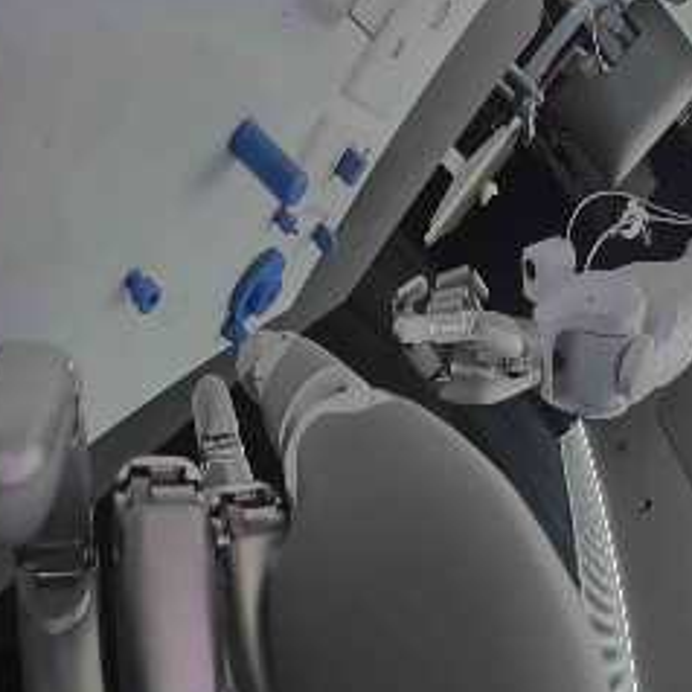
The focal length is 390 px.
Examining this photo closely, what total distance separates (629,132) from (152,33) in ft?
4.997

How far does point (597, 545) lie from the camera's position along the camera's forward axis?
5.683ft

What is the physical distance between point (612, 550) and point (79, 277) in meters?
2.237

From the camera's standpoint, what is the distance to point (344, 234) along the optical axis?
1.743ft

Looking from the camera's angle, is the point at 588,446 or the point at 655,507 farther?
the point at 588,446

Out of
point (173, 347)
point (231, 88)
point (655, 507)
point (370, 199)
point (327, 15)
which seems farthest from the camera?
point (655, 507)

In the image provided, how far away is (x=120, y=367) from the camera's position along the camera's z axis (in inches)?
8.72

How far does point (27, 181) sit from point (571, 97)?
1.660 metres

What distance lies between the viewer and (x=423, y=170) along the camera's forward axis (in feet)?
2.174

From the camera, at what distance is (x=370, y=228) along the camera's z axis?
24.67 inches

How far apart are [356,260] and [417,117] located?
0.285 meters

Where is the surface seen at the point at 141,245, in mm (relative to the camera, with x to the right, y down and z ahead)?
(-90, -39, 161)

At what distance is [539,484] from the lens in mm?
2061

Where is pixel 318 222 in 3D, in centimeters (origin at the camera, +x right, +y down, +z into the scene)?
(-2.6, -9.9, 39.0)

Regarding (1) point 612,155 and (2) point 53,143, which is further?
(1) point 612,155

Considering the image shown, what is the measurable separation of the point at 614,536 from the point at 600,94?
1.638 meters

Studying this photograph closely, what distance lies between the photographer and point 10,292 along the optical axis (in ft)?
0.338

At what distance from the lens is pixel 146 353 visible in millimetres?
244

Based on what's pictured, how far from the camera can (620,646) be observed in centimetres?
122.3

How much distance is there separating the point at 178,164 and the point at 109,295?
5.6 cm

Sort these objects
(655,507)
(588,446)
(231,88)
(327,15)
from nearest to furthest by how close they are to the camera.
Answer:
(231,88), (327,15), (655,507), (588,446)

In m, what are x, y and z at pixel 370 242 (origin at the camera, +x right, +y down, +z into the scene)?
(0.044, -0.147, 0.698)
